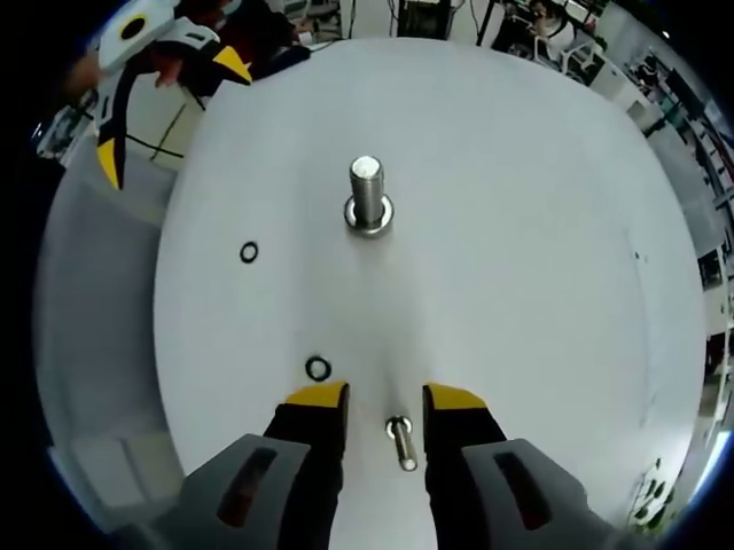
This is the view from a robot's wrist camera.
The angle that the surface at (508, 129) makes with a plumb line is 90°.
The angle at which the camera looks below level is 75°.
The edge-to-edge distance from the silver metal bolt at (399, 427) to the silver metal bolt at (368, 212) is 5.0 in.
